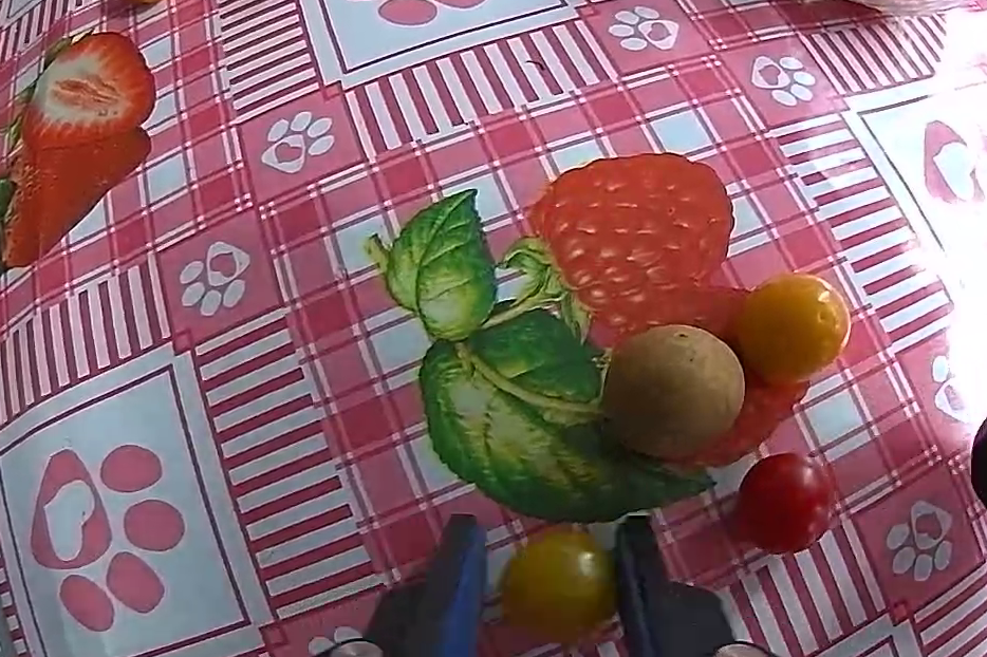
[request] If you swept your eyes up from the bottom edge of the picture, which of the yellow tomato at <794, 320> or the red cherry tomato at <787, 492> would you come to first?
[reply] the red cherry tomato
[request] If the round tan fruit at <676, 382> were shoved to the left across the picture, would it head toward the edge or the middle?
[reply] the middle
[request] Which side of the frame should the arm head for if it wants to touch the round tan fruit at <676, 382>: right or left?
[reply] right
